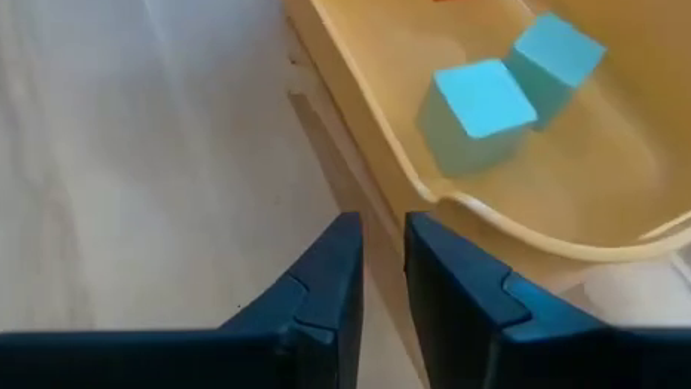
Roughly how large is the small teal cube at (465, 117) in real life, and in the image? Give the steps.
Actual size ≈ 4.0 cm
Opposite edges: (426, 138), (521, 90)
Apparent size = √((521 − 426)² + (138 − 90)²) = 106 px
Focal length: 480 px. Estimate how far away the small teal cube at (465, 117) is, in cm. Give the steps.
Distance = focal length × actual size ÷ apparent size = 480 × 4.0 ÷ 106 = 18.1 cm
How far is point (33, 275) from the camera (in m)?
0.162
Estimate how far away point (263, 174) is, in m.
0.191
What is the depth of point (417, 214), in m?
0.104
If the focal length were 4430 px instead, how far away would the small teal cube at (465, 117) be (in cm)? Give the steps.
Distance = focal length × actual size ÷ apparent size = 4430 × 4.0 ÷ 106 = 167.2 cm
